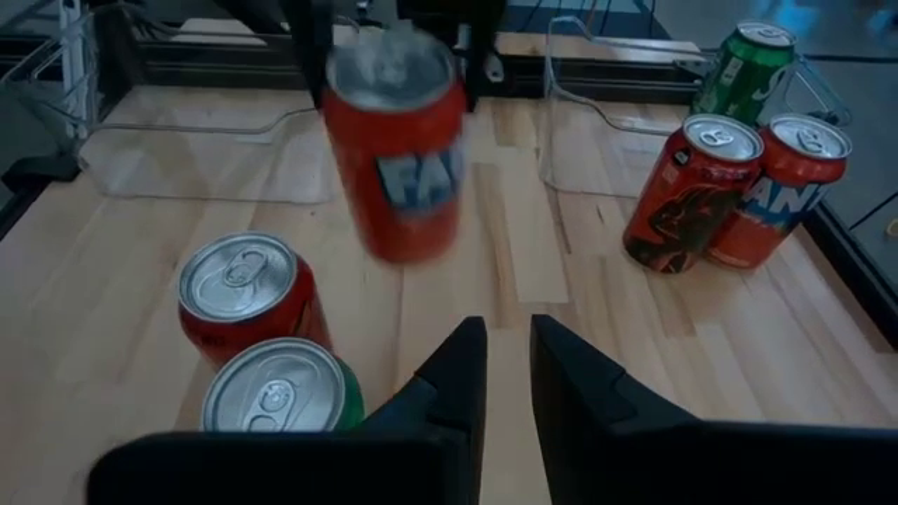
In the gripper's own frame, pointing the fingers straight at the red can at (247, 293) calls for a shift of 10.7 centimetres to the left and 3.5 centimetres down.
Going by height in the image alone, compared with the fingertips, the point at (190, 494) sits lower.
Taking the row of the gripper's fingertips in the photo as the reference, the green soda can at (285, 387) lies below it.
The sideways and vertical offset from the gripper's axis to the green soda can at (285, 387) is 7.8 centimetres to the left and 5.7 centimetres down.
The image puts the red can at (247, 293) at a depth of 21.2 centimetres.
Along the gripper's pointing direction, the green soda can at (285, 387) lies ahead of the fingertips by 5.6 centimetres.
